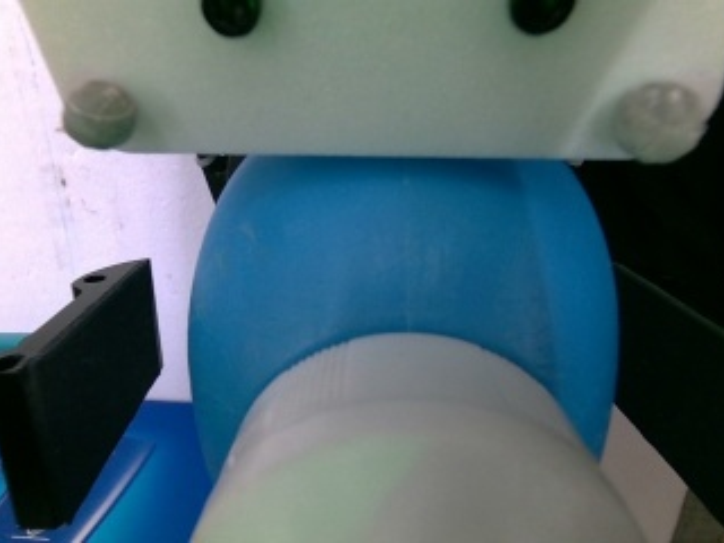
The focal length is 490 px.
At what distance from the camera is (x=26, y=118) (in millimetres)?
277

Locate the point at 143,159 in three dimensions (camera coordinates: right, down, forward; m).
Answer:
(-0.131, -0.067, 0.285)

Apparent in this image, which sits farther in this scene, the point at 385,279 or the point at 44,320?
the point at 44,320

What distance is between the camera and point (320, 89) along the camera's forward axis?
0.184 feet

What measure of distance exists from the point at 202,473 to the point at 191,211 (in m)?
0.154

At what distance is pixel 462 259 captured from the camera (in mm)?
69

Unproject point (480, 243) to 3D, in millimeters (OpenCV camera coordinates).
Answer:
(16, -4, 70)

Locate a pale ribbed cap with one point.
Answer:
(415, 464)

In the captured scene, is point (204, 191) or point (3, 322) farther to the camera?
point (3, 322)

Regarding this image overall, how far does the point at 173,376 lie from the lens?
0.330 meters

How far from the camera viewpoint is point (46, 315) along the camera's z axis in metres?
0.315

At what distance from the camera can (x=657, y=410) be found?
0.086 meters

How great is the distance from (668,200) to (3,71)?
16.89 inches

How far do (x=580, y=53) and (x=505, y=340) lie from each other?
3.7cm

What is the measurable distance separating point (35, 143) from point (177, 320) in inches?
5.40

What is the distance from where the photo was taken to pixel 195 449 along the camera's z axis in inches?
11.43

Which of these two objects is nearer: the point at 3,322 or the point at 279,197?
the point at 279,197

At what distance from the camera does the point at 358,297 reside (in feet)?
0.221
